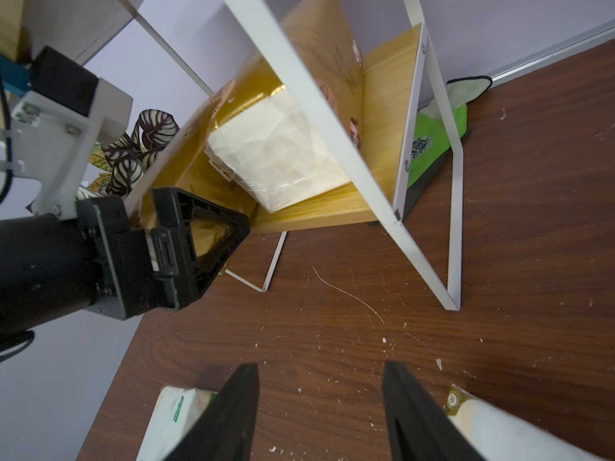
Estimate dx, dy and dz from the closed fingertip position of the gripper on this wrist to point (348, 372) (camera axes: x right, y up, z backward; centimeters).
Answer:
(4.5, -9.9, -19.6)

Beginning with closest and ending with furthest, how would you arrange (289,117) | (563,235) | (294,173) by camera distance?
(289,117)
(294,173)
(563,235)

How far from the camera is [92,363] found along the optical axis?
2.043ft

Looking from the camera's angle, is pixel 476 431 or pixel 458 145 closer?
pixel 476 431

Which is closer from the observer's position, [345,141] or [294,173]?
[345,141]

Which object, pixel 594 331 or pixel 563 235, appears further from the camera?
pixel 563 235

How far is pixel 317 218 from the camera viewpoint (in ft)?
0.593

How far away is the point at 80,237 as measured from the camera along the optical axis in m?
0.151

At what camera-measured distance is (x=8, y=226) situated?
0.134 meters

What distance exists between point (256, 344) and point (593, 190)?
42.7cm

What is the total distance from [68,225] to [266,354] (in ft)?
0.964

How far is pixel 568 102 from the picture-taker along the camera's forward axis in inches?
11.30

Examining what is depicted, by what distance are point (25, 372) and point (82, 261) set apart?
66.3cm

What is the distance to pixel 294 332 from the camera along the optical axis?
0.365 m

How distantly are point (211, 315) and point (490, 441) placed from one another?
46.4 centimetres

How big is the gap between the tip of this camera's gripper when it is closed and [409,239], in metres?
0.108

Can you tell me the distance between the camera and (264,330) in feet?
1.315

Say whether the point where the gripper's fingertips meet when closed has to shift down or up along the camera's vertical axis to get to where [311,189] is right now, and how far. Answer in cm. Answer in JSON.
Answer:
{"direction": "up", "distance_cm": 7.8}

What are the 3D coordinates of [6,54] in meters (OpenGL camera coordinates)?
(-0.167, 0.091, -0.146)

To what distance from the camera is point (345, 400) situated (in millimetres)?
279

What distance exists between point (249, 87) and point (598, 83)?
0.379m

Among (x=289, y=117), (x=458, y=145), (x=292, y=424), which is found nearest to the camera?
(x=289, y=117)

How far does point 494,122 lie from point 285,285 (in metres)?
0.362

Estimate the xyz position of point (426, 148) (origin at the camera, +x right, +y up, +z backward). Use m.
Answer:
(0.158, 0.101, -0.340)

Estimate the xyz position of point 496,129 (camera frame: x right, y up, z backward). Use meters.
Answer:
(0.239, 0.120, -0.325)

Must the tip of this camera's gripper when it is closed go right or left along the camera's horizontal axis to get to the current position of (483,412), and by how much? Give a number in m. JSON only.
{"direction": "right", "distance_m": 0.114}

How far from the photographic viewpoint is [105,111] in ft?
0.568
